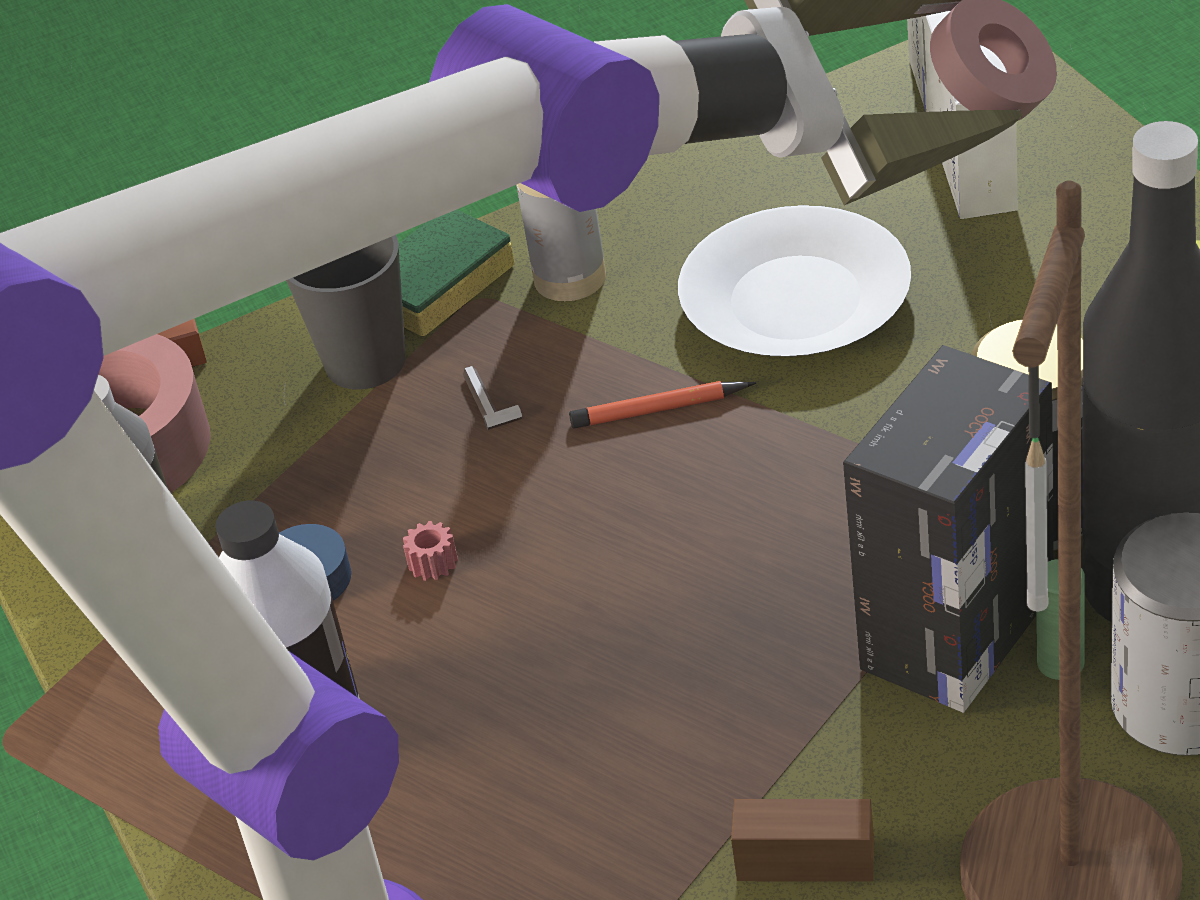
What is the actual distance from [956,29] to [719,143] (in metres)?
0.422

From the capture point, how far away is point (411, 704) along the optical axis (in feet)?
4.822

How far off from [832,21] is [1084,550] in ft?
1.038

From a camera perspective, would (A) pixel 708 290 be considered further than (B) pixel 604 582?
Yes

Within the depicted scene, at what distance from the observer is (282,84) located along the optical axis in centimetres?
358.9

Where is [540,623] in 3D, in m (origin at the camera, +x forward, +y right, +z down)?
(1.502, -0.033, 0.097)

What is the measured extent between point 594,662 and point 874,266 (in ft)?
1.155

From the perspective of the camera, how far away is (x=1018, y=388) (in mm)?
1365

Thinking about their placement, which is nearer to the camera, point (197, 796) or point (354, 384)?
point (197, 796)

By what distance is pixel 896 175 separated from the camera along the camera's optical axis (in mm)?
1344

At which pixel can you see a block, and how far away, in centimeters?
(803, 840), 132.8 centimeters

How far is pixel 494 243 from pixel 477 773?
1.369 feet

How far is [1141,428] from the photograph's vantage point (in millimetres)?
1344

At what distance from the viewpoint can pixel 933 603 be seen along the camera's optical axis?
4.503 ft

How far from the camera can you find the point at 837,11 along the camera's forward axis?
4.487 ft

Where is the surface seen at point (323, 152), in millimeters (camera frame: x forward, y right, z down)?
(1094, -113, -121)

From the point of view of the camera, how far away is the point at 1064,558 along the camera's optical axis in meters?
1.175

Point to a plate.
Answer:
(794,280)

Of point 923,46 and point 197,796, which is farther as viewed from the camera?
point 923,46
